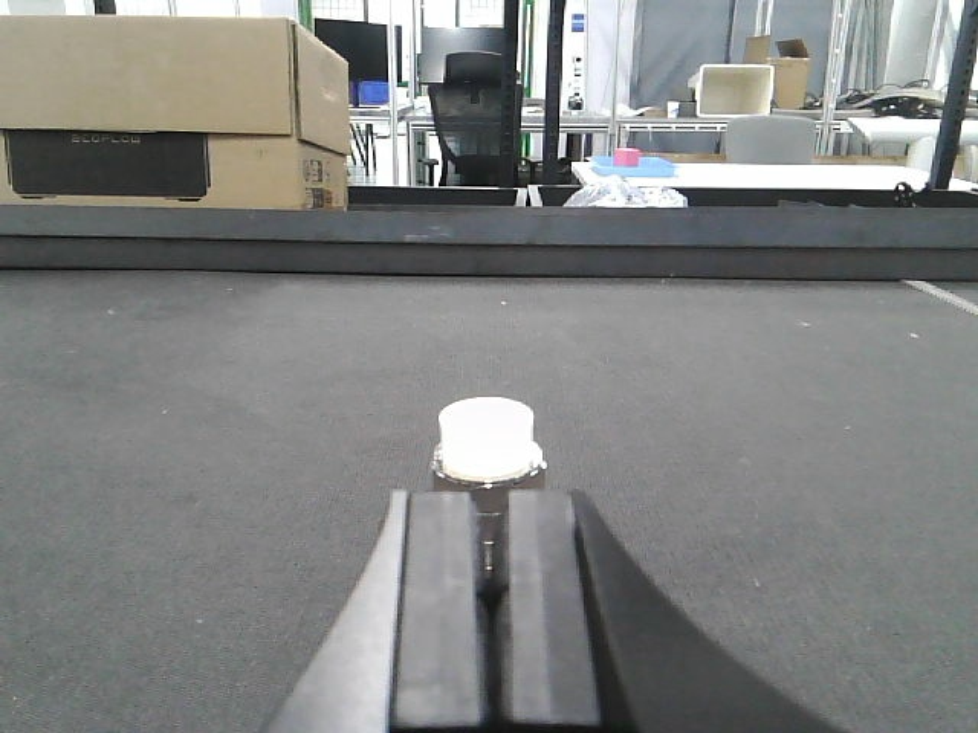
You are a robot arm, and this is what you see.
**What width must the gripper clear to close on the white-capped valve? Tell me briefly.**
Close to 42mm.

**Would you say the white-capped valve or the conveyor is farther from the camera? Answer in a sentence.**
The more distant is the conveyor.

**How far into the scene is the closed cardboard box, counting from the camera? Tell me briefly.**
Looks like 903mm.

